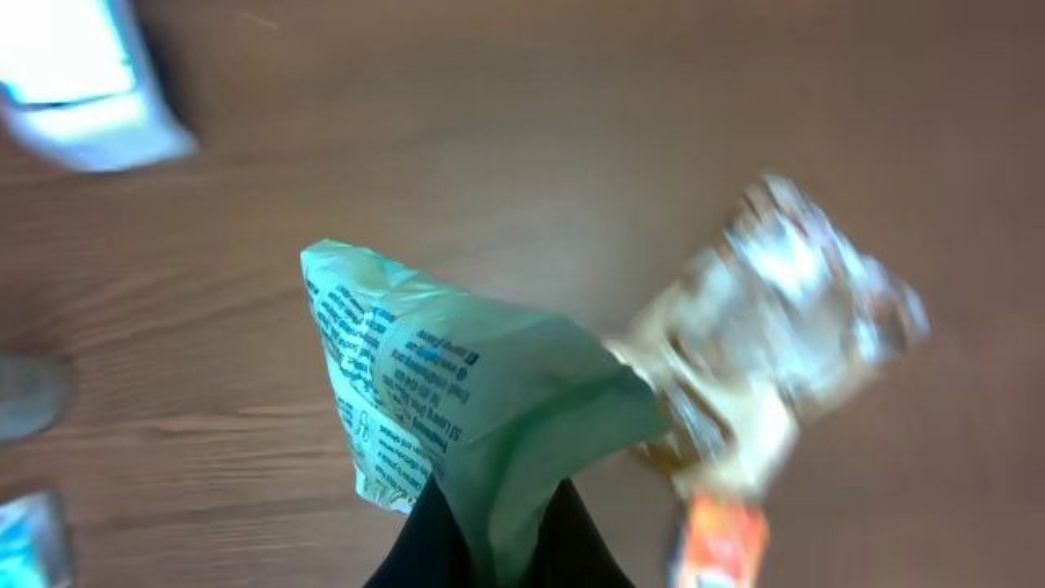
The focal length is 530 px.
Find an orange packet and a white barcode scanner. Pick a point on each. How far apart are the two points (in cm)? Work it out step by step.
Orange packet: pixel (724, 541), depth ≈ 36.9 cm
White barcode scanner: pixel (85, 111), depth ≈ 38.6 cm
Difference in the image plane ≈ 55.6 cm
Depth difference = 38.6 − 36.9 = 1.7 cm
Total distance = √(difference in the image plane² + depth difference²) = √(55.6² + 1.7²) = 55.6 cm
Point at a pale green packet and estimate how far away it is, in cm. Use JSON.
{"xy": [487, 397], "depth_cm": 7.5}
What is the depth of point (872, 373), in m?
0.402
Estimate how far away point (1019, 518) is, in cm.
38.5
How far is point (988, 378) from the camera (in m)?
0.398
